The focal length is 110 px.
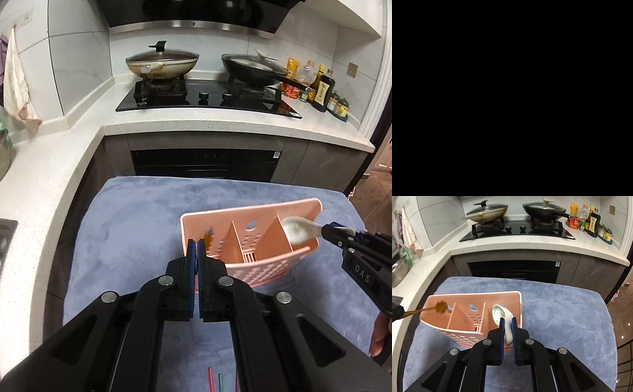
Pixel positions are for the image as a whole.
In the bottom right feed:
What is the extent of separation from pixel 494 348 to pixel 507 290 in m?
0.29

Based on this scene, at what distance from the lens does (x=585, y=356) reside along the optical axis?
7.34 inches

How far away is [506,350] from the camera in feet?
0.76

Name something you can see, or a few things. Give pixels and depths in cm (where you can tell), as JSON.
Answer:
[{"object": "pink utensil holder", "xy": [466, 316], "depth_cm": 21.5}, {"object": "white ceramic spoon", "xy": [502, 315]}, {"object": "thin golden utensil", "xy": [440, 306], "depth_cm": 18.6}]

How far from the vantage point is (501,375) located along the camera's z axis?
191 millimetres

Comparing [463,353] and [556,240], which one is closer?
[463,353]

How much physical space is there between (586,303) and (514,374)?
30.3 cm

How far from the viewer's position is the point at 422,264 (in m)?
0.49

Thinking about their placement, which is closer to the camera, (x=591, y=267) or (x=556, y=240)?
(x=556, y=240)

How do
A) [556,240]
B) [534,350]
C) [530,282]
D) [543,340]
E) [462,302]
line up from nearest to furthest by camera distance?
[534,350]
[462,302]
[543,340]
[530,282]
[556,240]

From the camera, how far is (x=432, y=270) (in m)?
0.42

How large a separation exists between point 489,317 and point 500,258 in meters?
0.47

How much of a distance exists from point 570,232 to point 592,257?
274mm

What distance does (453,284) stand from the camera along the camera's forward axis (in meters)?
0.41

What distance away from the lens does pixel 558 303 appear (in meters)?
0.31

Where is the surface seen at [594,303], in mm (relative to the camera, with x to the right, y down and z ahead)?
(282, 32, 289)

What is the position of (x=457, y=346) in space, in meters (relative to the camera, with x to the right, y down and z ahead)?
(-0.152, 0.144, 0.241)

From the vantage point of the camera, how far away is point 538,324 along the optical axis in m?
0.27
